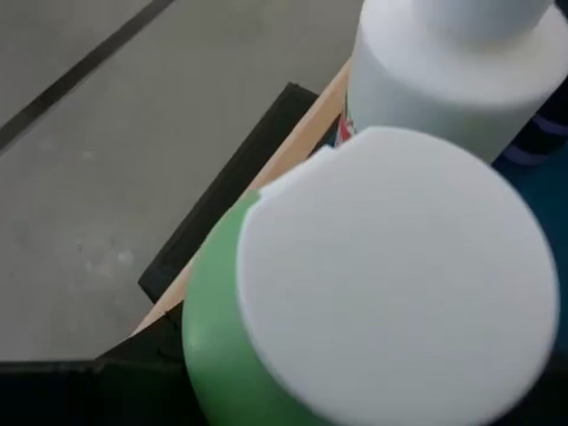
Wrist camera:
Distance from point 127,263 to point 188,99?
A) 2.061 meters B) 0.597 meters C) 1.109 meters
B)
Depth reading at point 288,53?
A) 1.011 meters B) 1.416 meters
B)
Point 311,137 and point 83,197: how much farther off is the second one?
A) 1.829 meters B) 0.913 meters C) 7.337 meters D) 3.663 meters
B)
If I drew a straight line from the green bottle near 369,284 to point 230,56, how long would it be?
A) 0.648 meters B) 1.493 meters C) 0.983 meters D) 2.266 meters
B)
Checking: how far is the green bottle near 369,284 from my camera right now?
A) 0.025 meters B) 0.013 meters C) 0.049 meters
C)
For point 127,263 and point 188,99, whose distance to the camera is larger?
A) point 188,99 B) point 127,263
A)
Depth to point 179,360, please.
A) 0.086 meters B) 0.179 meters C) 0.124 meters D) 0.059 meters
D)
